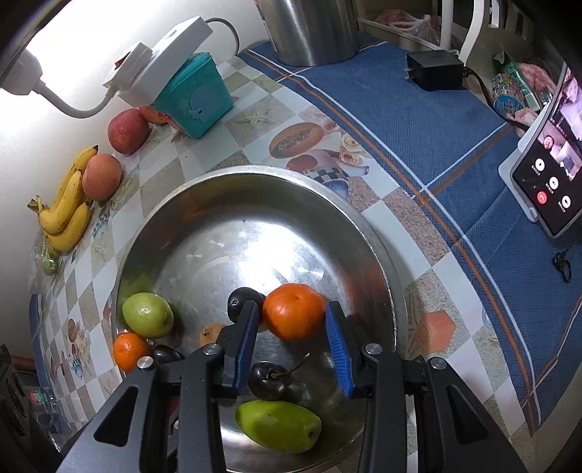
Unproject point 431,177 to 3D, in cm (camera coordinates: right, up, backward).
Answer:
(11.6, 5.9, -14.9)

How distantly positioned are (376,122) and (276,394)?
239 mm

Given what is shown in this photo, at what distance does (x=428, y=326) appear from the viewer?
0.405 ft

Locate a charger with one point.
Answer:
(435, 69)

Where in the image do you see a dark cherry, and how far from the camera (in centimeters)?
[267, 380], 12.3 centimeters

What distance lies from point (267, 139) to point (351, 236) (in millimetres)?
135

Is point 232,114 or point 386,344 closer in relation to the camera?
point 386,344

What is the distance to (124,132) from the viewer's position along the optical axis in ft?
0.769

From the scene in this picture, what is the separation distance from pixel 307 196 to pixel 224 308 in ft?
0.343

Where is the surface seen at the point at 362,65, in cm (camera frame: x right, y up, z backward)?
(9.6, 24.3, -20.7)

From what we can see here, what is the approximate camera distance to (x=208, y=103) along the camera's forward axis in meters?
0.201

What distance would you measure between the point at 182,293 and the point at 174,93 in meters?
0.196

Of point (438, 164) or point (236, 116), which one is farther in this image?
point (236, 116)

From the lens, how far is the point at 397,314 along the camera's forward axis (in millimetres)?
104

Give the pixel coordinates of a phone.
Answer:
(549, 171)

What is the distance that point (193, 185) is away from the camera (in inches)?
6.41

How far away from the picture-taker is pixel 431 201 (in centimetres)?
14.5

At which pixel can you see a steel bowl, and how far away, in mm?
[376, 242], 117 mm

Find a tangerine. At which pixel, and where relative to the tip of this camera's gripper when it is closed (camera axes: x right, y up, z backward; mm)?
(294,311), offset (1, 4, 15)

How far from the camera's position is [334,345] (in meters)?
0.092

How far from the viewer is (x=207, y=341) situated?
0.445 feet

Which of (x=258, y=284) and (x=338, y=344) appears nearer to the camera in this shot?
(x=338, y=344)

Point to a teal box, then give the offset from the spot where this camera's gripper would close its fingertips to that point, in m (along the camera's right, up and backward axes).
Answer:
(198, 98), offset (-0.100, 0.201, -0.058)
